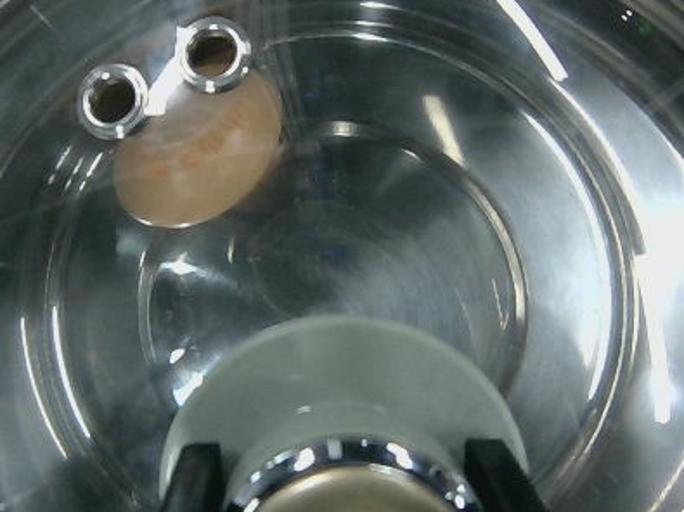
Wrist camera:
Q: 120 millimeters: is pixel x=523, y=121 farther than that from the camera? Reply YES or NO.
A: YES
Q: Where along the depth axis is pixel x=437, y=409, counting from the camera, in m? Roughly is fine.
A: 0.16 meters
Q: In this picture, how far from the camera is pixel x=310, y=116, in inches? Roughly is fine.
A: 10 inches
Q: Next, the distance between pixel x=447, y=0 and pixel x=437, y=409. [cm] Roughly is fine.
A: 11 centimeters
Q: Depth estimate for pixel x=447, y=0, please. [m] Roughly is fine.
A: 0.21 meters
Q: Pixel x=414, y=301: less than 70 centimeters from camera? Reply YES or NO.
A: YES
